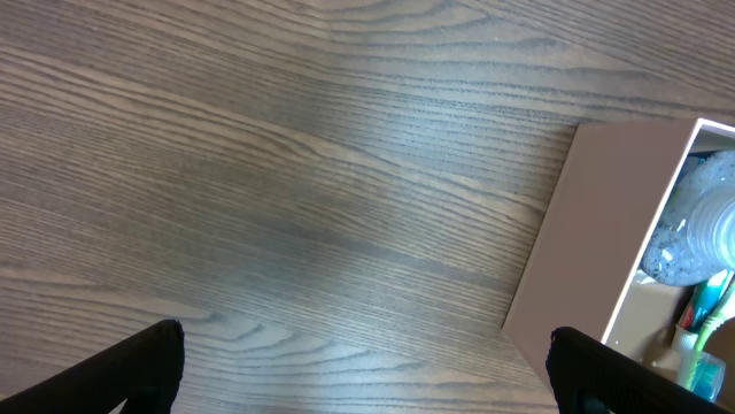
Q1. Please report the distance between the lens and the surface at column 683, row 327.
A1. 31 centimetres.

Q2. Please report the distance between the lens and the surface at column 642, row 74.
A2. 29 centimetres.

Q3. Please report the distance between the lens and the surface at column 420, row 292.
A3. 31 centimetres.

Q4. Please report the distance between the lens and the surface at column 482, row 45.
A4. 28 centimetres.

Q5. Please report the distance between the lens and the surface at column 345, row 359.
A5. 32 centimetres.

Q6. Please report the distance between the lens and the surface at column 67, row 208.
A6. 28 centimetres.

